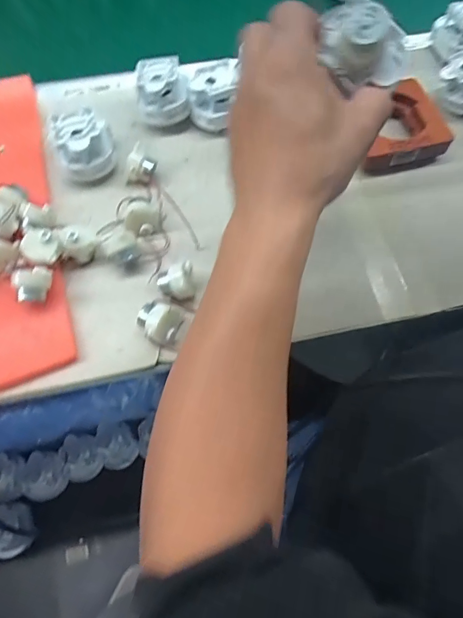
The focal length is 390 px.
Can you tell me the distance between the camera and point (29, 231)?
345mm

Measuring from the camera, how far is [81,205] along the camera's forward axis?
0.417 metres

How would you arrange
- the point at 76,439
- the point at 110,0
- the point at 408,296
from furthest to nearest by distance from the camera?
the point at 110,0 > the point at 76,439 > the point at 408,296

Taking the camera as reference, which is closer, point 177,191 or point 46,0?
point 177,191

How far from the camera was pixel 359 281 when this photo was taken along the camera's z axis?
388 mm

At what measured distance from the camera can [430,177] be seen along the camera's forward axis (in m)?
0.427

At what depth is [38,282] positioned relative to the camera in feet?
1.085

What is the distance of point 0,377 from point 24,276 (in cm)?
8.4

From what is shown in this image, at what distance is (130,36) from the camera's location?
30.65 inches

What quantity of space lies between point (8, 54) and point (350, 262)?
2.868ft

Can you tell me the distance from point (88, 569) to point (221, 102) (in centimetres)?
67.4

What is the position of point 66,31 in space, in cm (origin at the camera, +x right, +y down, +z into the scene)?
(-33.0, -55.3, 78.3)

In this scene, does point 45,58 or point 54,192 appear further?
point 45,58

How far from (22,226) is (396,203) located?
0.369 meters

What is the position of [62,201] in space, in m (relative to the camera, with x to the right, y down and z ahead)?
(-0.178, -0.113, 0.413)

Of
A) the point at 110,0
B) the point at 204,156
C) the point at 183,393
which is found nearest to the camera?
the point at 183,393

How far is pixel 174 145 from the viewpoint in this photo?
431mm

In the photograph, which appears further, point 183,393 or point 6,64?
point 6,64

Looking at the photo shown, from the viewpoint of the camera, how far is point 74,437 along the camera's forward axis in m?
0.613

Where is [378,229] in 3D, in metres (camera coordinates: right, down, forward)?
(0.151, -0.082, 0.406)

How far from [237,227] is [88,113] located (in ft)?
0.831

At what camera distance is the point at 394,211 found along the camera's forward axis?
16.24 inches
